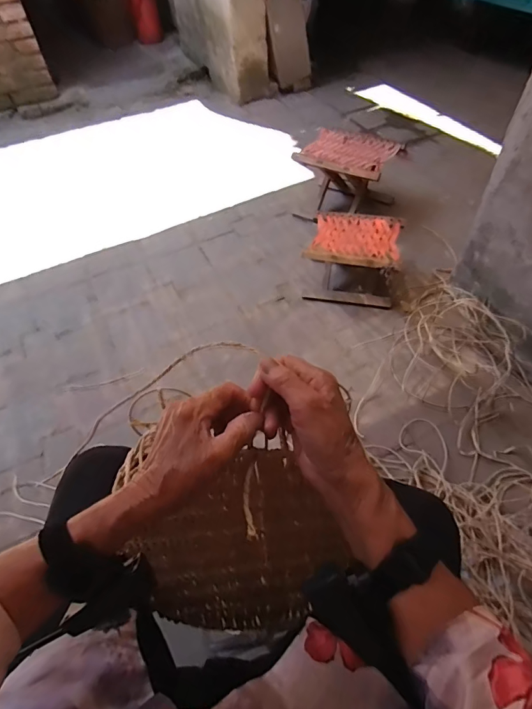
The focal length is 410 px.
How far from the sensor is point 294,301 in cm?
138.2

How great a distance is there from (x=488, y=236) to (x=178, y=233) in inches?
41.98

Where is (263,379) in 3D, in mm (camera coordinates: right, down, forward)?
(-2, 21, 348)

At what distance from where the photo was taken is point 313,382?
34.7 centimetres

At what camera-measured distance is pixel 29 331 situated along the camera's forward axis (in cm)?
137.6

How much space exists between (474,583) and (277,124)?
2242mm

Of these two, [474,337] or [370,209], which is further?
[370,209]

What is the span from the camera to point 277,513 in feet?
1.38

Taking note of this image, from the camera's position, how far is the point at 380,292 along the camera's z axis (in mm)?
1363

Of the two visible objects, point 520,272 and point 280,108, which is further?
point 280,108

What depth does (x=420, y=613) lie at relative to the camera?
0.27m

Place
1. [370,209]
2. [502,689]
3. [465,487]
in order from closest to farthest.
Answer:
[502,689], [465,487], [370,209]

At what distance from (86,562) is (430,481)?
848mm

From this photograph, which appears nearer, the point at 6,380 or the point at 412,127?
the point at 6,380

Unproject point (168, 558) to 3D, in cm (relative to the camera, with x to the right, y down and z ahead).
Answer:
(-10.6, 22.2, 43.5)

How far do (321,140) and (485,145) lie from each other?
924 mm

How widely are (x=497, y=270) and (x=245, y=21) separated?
1.88 m

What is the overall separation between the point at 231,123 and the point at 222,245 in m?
1.09

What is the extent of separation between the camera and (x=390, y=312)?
137.0cm

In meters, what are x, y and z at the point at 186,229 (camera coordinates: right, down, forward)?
(-0.307, -0.482, 1.627)

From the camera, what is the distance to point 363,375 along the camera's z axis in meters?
1.18

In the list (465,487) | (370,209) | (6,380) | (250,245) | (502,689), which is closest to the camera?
(502,689)

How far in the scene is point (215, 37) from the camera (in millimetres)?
2214
